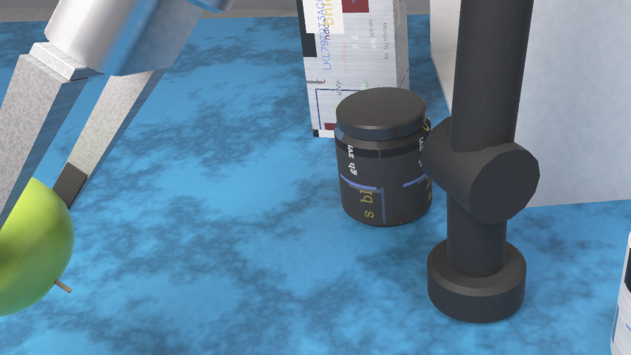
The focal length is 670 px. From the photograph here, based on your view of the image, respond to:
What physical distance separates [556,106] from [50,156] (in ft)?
1.91

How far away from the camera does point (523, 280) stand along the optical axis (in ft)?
1.65

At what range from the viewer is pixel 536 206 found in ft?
2.05

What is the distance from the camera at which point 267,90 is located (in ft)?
2.98

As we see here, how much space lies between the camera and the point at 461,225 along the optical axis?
48.0 centimetres

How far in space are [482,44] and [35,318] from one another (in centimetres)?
42.5

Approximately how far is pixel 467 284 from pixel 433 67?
480 mm

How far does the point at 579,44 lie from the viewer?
539 millimetres

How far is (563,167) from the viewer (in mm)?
601

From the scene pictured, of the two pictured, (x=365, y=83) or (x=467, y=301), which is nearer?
(x=467, y=301)

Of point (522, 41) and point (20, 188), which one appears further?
point (522, 41)

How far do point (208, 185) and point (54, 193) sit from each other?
13.77 inches

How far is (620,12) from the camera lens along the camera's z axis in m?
0.53

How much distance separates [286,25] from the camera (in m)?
1.12

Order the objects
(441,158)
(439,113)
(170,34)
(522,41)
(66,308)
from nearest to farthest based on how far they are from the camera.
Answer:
(170,34)
(522,41)
(441,158)
(66,308)
(439,113)

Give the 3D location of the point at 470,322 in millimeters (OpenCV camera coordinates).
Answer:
(116, 109, 504)

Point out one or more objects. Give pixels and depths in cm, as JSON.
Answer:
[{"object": "jar", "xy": [382, 156], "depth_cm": 57.5}]

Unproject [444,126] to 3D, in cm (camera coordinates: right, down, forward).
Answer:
(9.2, -3.6, 47.6)
